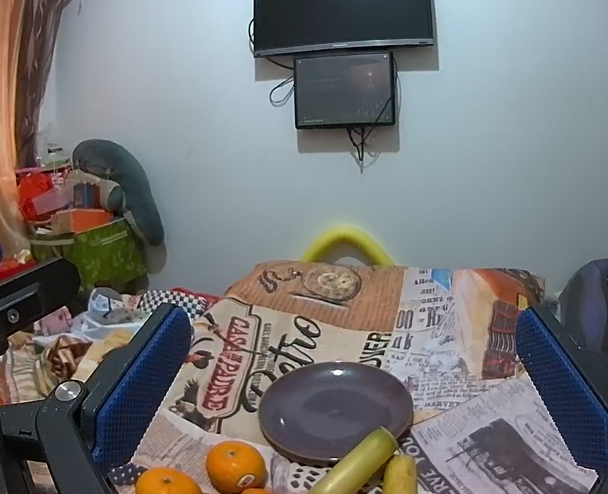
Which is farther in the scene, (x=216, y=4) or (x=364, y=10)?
(x=216, y=4)

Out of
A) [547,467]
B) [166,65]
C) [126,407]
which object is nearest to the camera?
[126,407]

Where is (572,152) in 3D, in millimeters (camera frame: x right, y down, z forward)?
(1091, -365, 1268)

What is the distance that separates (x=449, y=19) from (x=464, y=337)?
4.183ft

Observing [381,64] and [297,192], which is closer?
[381,64]

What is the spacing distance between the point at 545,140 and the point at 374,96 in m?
0.723

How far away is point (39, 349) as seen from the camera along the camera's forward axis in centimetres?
76.0

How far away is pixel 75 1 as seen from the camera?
1654mm

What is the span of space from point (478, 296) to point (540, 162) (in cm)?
97.6

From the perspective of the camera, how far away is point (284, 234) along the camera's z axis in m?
1.672

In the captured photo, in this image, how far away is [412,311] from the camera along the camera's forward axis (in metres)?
0.728

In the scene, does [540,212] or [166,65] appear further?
[166,65]

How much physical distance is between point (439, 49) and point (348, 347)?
1231mm

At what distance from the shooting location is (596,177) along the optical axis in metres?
1.264

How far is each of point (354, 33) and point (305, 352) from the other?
3.950 ft

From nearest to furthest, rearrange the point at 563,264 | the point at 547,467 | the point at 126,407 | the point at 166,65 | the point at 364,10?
1. the point at 126,407
2. the point at 547,467
3. the point at 364,10
4. the point at 563,264
5. the point at 166,65

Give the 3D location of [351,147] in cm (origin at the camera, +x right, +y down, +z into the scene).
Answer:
(18.6, -39.5, 150.4)

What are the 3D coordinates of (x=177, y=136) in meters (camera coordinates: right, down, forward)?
(-0.594, -0.495, 1.676)

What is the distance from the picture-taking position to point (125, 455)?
0.081 meters

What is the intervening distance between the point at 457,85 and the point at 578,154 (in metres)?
0.596

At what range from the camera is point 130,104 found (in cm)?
170.1

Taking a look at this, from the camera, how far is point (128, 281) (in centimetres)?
173.8

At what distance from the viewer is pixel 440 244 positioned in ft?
4.982
